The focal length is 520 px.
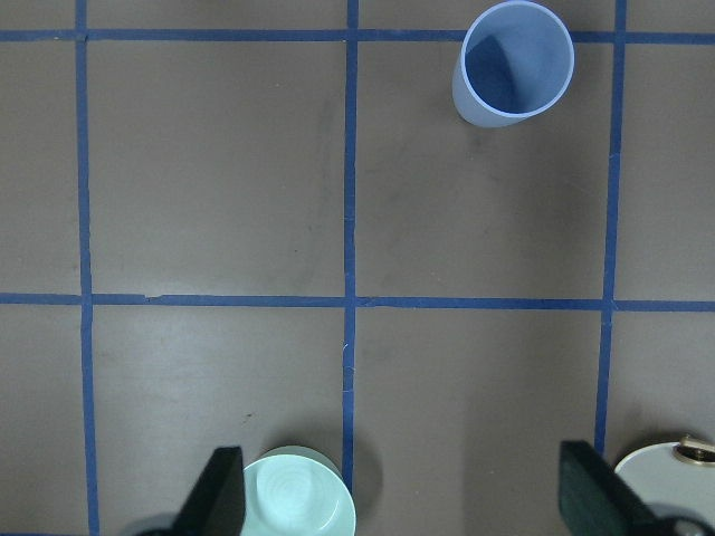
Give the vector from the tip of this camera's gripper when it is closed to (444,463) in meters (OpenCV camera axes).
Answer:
(0.069, 0.127, 0.334)

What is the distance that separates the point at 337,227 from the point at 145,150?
0.187 meters

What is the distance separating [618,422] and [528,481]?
0.101 metres

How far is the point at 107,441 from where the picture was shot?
1.623 feet

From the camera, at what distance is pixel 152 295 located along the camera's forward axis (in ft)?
1.579

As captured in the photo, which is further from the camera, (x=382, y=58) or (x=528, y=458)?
(x=528, y=458)

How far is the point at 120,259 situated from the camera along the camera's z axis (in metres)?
0.478

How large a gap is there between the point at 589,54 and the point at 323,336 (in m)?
0.347

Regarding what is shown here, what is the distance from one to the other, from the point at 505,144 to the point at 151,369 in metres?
0.387

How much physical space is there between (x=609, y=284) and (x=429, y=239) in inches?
6.71

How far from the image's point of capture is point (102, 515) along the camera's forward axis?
50.2 cm

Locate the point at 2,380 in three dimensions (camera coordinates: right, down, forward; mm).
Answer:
(-338, 105, 489)

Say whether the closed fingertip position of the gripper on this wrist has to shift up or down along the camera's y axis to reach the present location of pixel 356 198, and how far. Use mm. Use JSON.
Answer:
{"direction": "up", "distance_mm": 123}

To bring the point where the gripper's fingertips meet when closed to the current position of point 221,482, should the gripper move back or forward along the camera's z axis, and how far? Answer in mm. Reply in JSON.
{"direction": "back", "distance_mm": 36}

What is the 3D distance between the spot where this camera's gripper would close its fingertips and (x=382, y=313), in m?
0.321

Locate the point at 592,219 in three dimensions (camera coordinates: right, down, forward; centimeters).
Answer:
(21.2, -4.6, 47.1)

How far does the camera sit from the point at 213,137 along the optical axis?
0.467 meters

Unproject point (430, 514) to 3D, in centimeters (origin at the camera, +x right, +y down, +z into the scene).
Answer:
(6.9, 23.6, 49.9)

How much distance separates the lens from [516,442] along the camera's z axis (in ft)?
1.612

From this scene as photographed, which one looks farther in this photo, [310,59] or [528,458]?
[528,458]

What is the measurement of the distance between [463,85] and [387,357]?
248 millimetres

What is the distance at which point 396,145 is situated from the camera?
18.34 inches

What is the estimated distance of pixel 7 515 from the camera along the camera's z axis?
1.645ft

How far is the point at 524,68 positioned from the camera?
42.9cm
